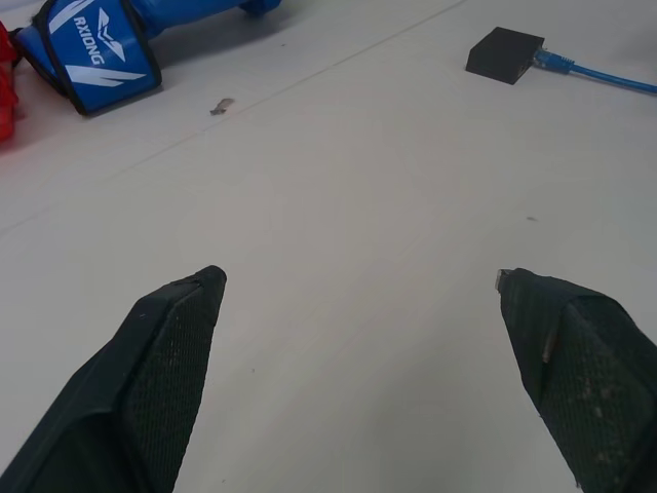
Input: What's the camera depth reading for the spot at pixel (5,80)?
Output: 31.9 centimeters
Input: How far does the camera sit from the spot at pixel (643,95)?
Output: 29.9 centimeters
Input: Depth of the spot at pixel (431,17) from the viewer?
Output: 40.2 centimeters
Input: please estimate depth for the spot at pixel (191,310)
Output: 8.0 centimeters
